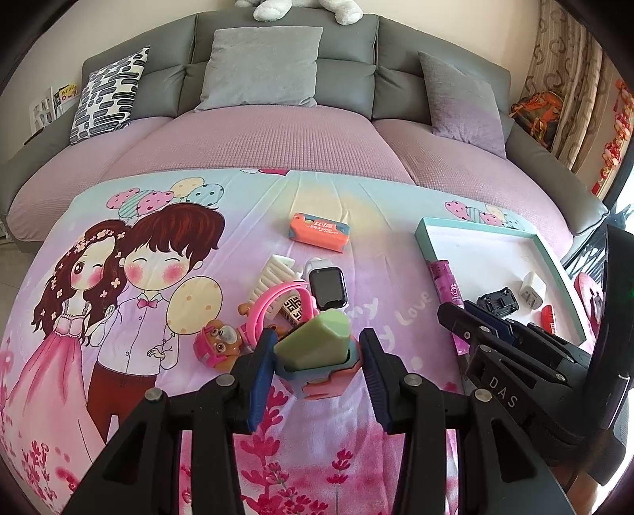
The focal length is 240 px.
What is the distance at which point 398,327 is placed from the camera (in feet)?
0.76

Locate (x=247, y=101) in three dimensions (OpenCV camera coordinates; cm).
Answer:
(-21.7, -54.1, 60.5)

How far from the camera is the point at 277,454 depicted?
14.8cm

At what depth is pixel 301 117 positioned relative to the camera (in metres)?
0.57

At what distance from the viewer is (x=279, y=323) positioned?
18.6 cm

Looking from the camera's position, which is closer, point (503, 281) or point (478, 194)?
point (503, 281)

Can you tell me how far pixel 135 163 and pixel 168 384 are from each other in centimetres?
50.4

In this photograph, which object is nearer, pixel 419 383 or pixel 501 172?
pixel 419 383

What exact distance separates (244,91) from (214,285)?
2.264ft

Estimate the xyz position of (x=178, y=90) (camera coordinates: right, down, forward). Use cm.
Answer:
(-56.0, -74.1, 65.9)

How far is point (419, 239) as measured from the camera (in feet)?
0.99

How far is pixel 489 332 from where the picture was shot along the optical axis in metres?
0.12

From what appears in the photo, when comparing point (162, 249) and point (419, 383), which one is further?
point (162, 249)

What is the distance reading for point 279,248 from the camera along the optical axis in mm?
272

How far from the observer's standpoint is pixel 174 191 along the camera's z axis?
31.8 centimetres

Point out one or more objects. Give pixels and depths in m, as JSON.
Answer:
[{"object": "orange-and-blue sleeve", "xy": [318, 384], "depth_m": 0.105}]

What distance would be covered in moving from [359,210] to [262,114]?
47.3 cm

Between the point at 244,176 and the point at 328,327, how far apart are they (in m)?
0.34
